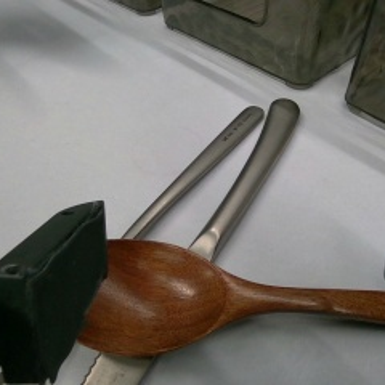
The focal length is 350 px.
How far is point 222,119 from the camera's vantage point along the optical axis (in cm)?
20.6

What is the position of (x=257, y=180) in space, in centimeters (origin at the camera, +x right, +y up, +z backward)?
(3.1, 0.6, -16.5)

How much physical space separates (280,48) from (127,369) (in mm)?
190

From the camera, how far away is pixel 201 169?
177 millimetres

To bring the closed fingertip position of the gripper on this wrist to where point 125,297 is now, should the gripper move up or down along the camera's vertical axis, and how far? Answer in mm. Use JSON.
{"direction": "down", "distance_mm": 29}

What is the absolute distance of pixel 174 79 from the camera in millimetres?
240

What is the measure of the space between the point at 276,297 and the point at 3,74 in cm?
25.9

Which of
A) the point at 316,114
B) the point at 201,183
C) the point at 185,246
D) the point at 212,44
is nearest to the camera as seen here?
the point at 185,246

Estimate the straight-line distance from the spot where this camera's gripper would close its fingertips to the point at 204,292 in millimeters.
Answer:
30

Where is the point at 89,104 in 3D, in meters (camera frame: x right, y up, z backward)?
(-0.067, 0.057, -0.230)

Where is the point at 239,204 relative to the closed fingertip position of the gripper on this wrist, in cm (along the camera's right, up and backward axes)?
(0.7, 0.1, -4.6)

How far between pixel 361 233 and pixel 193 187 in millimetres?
80

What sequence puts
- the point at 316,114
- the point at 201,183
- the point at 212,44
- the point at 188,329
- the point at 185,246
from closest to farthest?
1. the point at 188,329
2. the point at 185,246
3. the point at 201,183
4. the point at 316,114
5. the point at 212,44

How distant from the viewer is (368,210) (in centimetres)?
15.3

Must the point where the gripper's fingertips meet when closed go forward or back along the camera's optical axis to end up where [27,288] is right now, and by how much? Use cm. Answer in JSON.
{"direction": "back", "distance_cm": 5.3}

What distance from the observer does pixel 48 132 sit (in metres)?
0.215

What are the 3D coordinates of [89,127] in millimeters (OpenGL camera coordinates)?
(-62, 39, -214)

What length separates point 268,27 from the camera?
0.685 feet

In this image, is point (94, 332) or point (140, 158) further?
point (140, 158)

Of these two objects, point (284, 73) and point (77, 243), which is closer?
point (77, 243)

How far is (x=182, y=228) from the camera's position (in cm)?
15.7

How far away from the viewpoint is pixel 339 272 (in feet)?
0.443

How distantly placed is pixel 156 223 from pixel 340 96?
0.139 m

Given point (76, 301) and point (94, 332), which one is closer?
point (76, 301)

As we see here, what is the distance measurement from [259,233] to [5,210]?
0.406 feet

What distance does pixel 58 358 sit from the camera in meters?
0.067

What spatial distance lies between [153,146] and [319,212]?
0.096 m
